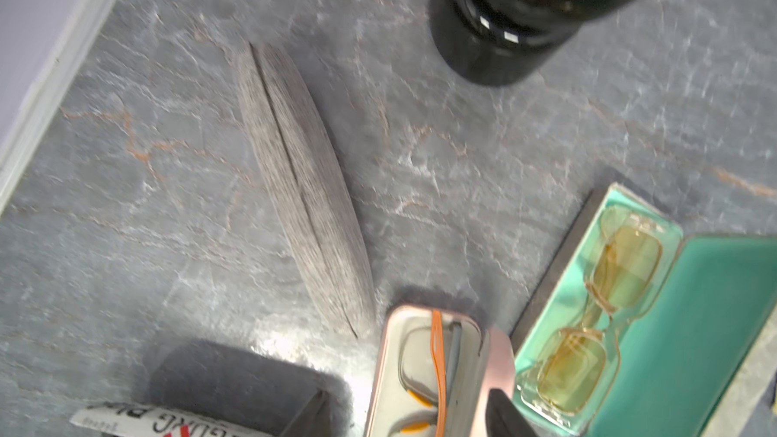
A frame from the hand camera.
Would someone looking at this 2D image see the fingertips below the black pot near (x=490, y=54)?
yes
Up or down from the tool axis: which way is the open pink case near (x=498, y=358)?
down
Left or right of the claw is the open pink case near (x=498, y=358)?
right
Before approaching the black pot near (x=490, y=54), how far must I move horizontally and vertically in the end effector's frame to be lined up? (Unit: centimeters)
right: 5.1, then up: 10.2
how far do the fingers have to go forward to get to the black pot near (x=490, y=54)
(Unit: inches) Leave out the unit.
5.1
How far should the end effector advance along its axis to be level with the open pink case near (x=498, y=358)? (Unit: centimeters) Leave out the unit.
4.4
